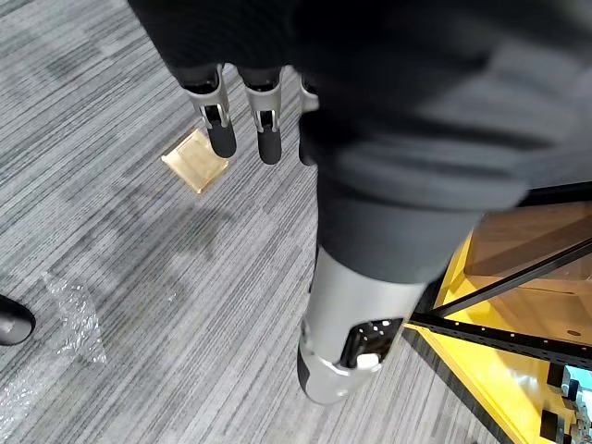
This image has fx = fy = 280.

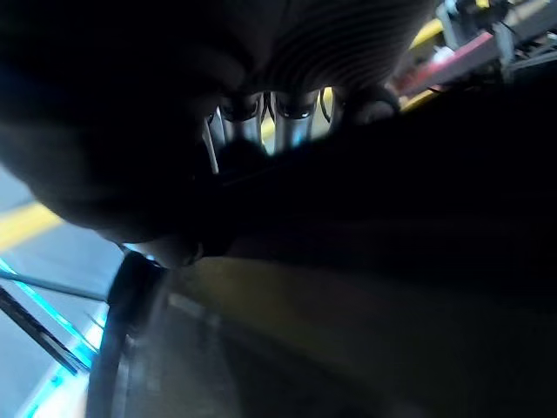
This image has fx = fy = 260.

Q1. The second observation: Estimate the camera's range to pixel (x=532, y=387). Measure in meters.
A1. It's about 0.053 m away.

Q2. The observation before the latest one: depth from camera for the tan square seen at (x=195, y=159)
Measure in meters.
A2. Somewhere near 0.657 m.

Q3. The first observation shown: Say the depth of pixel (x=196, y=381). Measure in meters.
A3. 0.587 m or so.

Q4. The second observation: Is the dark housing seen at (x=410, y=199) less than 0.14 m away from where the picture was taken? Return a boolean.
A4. True

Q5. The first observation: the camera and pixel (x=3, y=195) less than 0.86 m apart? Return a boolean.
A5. True

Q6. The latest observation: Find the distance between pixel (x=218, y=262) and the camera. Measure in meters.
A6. About 0.103 m.

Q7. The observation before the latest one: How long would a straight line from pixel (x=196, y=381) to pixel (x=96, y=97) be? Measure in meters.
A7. Close to 0.634 m.

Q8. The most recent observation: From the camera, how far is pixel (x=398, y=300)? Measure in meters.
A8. That's 0.071 m.

